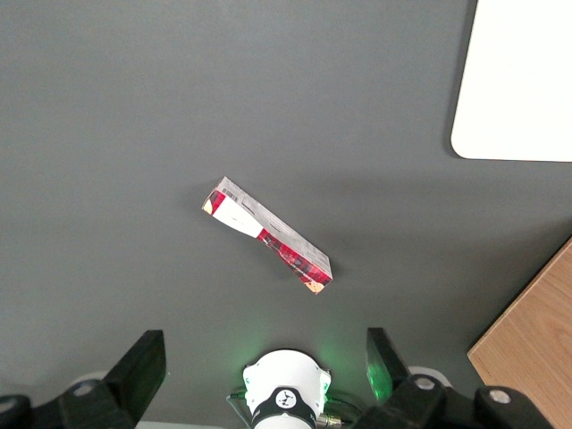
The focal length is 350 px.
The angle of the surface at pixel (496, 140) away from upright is 90°.
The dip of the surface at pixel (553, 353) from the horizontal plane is 89°.
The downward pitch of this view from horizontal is 67°.
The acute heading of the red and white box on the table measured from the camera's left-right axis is 40°.
